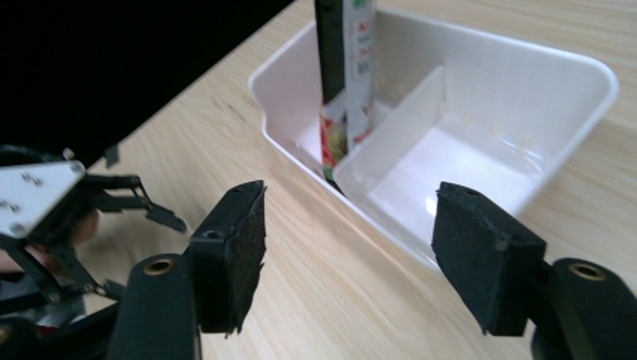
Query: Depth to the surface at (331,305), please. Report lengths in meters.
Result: 0.254
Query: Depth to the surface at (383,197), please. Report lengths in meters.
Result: 0.284
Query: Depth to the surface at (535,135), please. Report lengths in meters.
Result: 0.241
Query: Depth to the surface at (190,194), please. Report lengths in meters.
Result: 0.381
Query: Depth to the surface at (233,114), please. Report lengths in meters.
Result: 0.429
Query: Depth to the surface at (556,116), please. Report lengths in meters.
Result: 0.215
